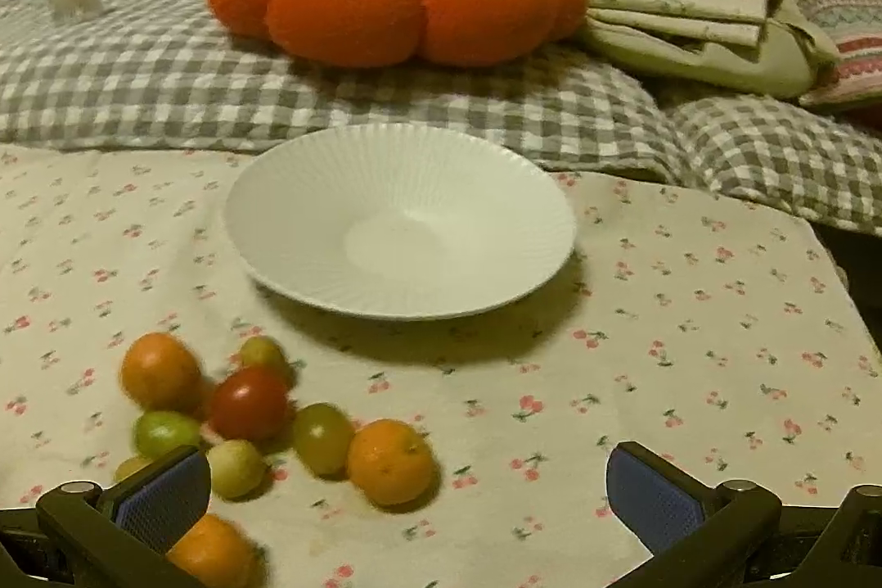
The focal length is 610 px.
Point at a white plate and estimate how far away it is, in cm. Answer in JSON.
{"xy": [389, 222], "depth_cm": 41.0}
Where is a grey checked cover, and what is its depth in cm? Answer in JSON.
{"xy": [752, 148], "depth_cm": 47.0}
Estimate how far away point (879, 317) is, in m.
0.523
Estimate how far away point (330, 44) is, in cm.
44.5
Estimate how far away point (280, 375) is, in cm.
29.9
